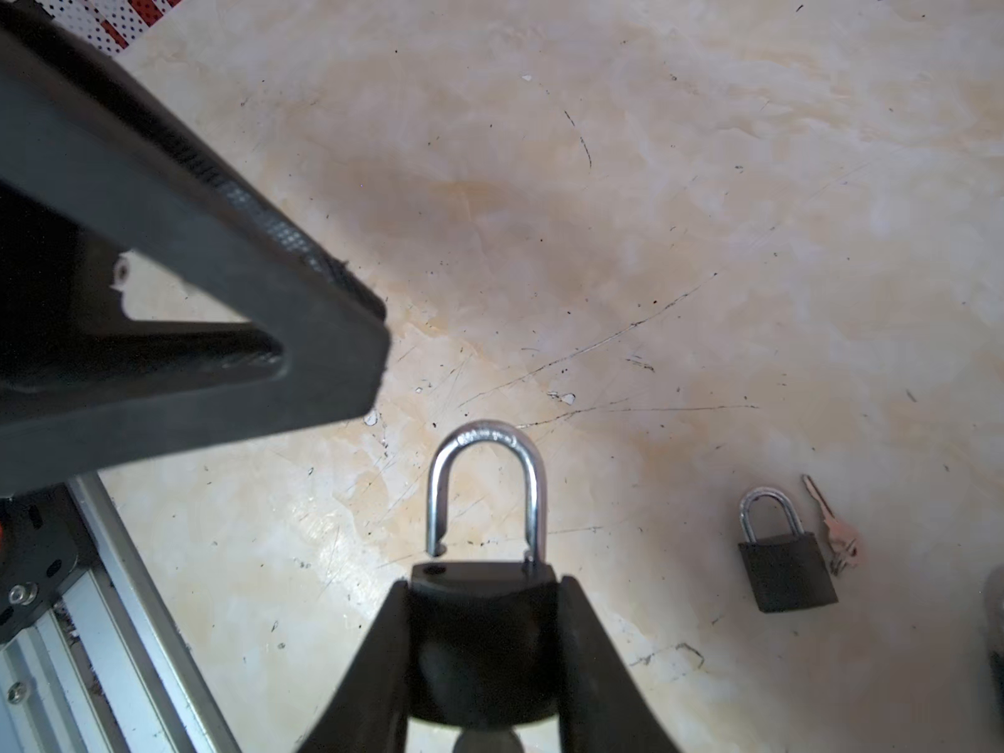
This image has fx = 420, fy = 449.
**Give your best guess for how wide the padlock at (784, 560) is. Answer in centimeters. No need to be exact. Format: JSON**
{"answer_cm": 3}

